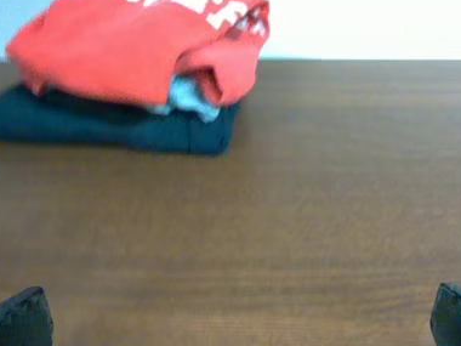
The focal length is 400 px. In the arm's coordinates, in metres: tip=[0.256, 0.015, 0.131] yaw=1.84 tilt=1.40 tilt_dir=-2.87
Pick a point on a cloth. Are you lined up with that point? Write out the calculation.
Cloth: at (56, 118)
Spot straight below the gripper: below the picture
Gap right in the picture ~ -0.183 m
Gap up in the picture ~ 0.276 m
Picture right, in the arm's axes = (cos(yaw), sin(yaw)) = (cos(1.84), sin(1.84)) = (-0.266, 0.964)
Picture up, in the arm's axes = (-sin(yaw), cos(yaw)) = (-0.964, -0.266)
Move = gap right * picture right + gap up * picture up = -0.183 * (-0.266, 0.964) + 0.276 * (-0.964, -0.266) = (-0.217, -0.250) m
Target = tip + move = (0.256, 0.015) + (-0.217, -0.250) = (0.039, -0.235) m
Length of the move = sqrt((-0.217)**2 + (-0.250)**2) = 0.331 m
Lined up (within 0.02 m)? 0.331 >= 0.02, so no
